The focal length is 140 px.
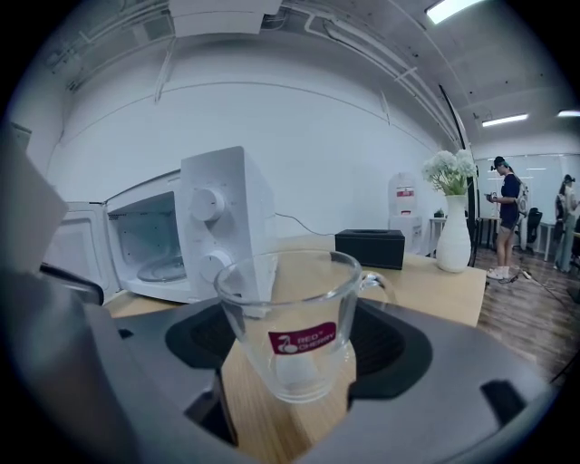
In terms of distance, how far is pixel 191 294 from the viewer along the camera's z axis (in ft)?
0.678

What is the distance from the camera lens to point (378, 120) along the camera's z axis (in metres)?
1.313

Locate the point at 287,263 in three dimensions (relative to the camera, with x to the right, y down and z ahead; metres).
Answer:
(-0.004, 0.024, 0.104)

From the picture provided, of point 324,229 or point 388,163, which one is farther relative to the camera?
point 388,163

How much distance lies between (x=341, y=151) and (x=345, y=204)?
515mm

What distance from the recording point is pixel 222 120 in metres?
0.817

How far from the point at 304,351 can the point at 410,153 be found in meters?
2.685

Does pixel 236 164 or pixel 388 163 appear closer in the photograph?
pixel 236 164

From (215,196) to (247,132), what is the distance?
1075mm

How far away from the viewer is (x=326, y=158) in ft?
3.654

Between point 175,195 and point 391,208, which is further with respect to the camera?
point 391,208

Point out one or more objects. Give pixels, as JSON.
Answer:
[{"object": "cup", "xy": [288, 303]}]

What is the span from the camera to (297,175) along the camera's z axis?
3.418 ft

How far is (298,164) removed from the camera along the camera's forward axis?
1038 millimetres

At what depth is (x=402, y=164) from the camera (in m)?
1.495

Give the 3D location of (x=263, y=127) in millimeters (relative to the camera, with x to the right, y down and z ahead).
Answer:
(-232, -835, 923)

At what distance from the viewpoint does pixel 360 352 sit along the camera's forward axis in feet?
0.208

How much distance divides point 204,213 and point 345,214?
123.7 cm
